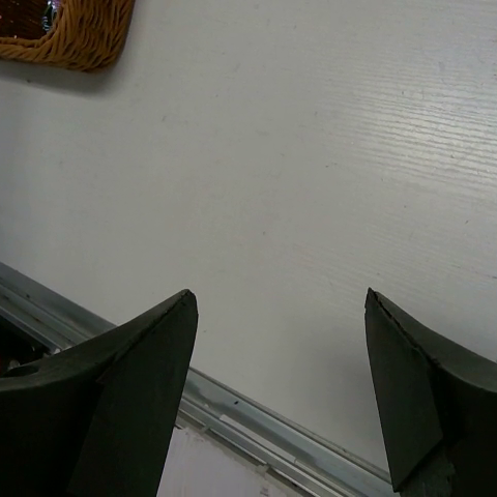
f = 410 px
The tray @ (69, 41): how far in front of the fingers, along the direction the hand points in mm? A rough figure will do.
I'd say 261mm.
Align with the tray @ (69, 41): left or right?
Left for the tray @ (69, 41).
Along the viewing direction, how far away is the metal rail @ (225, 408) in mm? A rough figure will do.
I'd say 344mm.
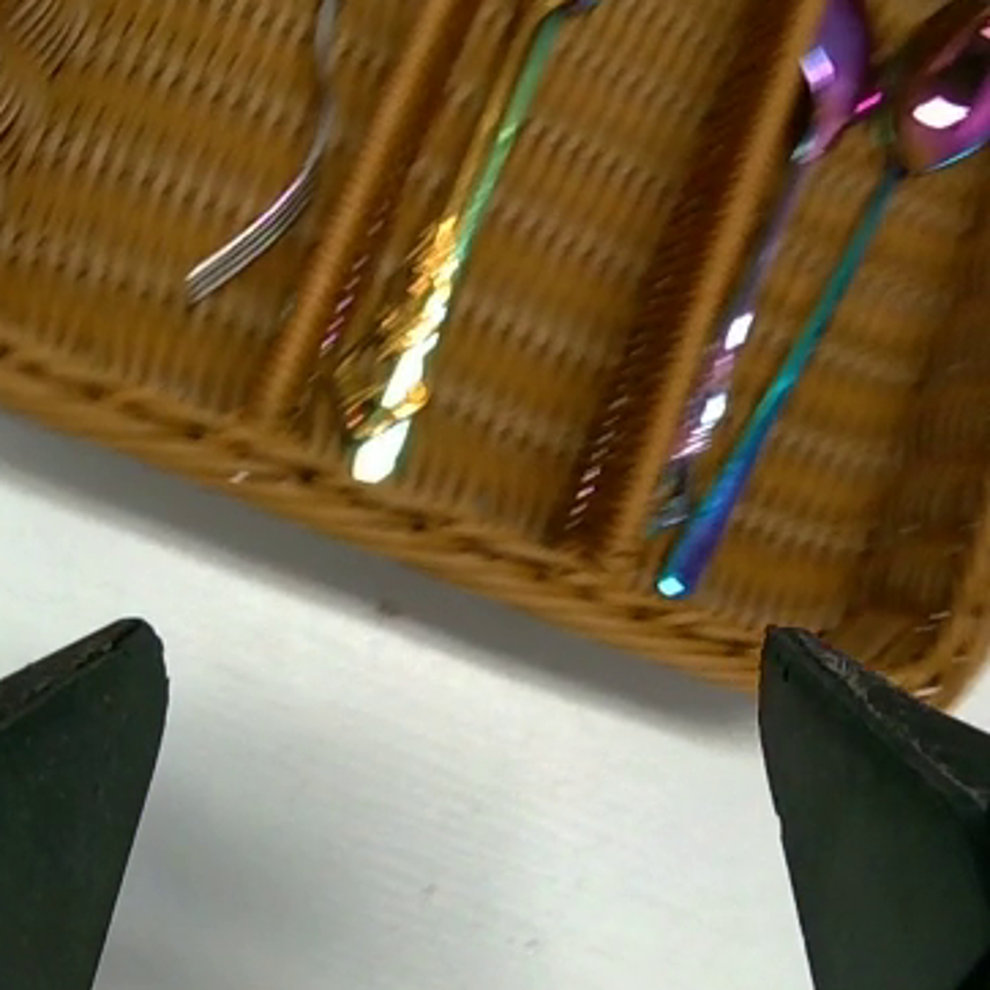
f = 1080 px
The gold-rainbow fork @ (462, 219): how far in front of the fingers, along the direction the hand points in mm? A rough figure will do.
I'd say 175mm.
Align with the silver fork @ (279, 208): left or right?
Left for the silver fork @ (279, 208).
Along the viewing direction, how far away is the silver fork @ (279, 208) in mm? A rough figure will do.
I'd say 280mm.
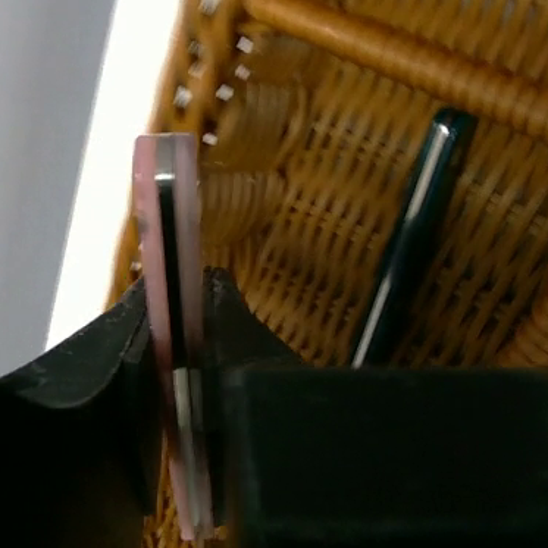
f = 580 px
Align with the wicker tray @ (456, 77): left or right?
Right for the wicker tray @ (456, 77).
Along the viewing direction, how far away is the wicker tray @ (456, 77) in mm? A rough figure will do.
I'd say 103mm.
